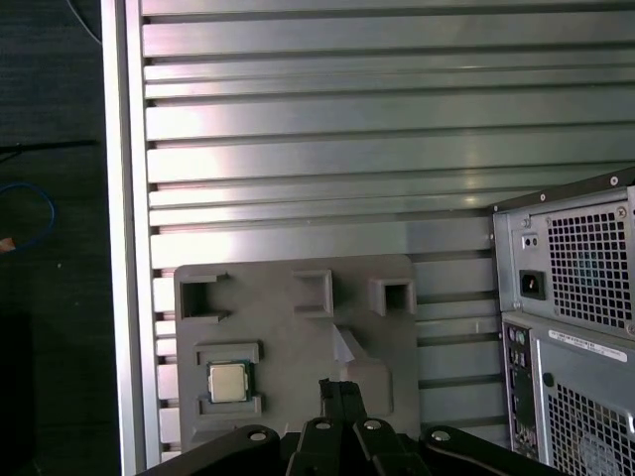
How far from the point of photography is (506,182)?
0.378 m

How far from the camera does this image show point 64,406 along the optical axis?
3.798ft

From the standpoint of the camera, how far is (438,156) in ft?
1.232

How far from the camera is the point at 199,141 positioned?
1.203 ft

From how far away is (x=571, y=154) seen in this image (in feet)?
1.252

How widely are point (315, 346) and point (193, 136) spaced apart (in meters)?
0.225

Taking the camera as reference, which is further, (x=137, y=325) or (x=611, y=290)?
(x=137, y=325)

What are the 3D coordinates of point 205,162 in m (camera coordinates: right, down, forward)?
(-0.105, -0.075, 0.366)

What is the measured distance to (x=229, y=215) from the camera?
1.198 feet

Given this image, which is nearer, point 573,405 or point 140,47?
point 573,405

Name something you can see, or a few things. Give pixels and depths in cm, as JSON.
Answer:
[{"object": "cpu", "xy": [227, 381], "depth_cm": 34.0}, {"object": "case", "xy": [585, 278], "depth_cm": 27.1}, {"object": "holder", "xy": [299, 337], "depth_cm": 35.8}]

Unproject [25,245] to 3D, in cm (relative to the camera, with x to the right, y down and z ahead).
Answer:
(-88.8, 0.8, 117.8)

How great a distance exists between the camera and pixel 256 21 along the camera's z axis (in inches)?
14.62

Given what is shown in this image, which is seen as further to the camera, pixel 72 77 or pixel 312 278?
pixel 72 77

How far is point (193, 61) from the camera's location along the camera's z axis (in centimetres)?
36.9

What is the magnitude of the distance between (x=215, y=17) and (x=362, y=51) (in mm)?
144

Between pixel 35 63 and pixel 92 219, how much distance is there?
1.694 ft

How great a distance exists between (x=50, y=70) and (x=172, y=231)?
3.948ft
